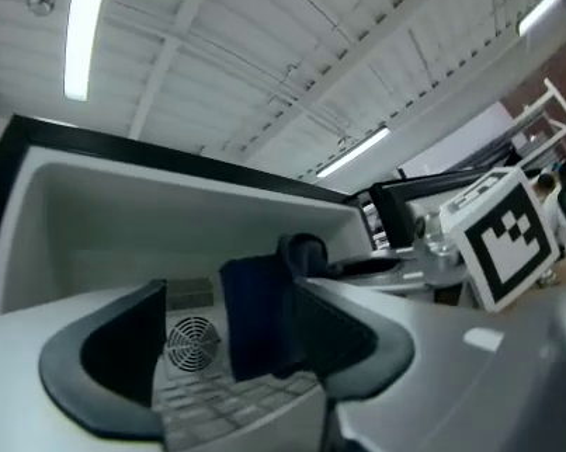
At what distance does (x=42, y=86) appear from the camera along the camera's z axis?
872 mm

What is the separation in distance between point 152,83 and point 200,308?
6.112ft

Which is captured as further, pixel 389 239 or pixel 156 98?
pixel 156 98

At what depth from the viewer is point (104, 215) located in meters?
0.137

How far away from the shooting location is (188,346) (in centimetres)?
27.6

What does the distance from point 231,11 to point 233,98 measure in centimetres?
88.9

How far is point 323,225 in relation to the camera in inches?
13.19

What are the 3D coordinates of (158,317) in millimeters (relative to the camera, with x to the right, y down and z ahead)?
(-63, 52, 99)

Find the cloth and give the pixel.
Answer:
[253,315]

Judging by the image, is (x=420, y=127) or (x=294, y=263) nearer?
(x=294, y=263)

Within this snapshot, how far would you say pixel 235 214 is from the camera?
20.5 centimetres

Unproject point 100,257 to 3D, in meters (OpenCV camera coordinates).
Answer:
(-0.236, 0.055, 0.222)

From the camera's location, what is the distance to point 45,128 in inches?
2.64

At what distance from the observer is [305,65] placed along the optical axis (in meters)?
1.729

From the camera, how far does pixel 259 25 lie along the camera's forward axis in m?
1.222

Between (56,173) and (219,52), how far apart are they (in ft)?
6.215

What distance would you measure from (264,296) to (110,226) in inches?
6.07

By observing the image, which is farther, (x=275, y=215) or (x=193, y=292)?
(x=193, y=292)
